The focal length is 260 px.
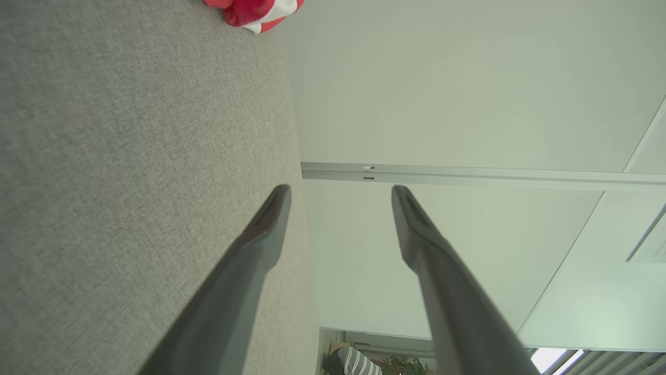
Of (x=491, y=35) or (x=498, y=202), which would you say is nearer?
(x=491, y=35)

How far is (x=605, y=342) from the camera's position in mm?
1078

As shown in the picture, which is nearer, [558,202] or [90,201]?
[90,201]

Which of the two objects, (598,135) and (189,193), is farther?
(598,135)

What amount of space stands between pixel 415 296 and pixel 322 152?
2.512ft

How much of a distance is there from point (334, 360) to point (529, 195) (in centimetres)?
273.7

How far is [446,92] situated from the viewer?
0.62 metres

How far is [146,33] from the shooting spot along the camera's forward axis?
0.12 meters

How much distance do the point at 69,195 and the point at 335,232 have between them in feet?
2.83

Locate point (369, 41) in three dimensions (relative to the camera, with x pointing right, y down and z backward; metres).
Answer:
(0.084, -0.314, -0.571)

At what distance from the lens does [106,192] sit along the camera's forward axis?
0.365 feet

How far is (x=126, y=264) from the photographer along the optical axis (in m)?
0.12

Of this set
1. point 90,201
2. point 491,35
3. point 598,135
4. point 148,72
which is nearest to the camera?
point 90,201

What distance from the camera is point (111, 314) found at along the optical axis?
11.8 centimetres

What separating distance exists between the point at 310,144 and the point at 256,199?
0.49 metres

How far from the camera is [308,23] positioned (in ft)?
1.84

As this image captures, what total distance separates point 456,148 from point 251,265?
0.74 meters

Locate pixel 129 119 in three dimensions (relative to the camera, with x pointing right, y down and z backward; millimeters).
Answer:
(-97, -29, -118)

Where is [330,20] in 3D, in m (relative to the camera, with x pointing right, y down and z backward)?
(-0.005, -0.353, -0.553)

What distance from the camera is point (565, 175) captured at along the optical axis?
0.70 meters

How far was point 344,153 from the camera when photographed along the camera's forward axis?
743 mm

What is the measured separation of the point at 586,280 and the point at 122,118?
4.500 ft

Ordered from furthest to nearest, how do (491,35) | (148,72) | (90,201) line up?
(491,35) > (148,72) > (90,201)
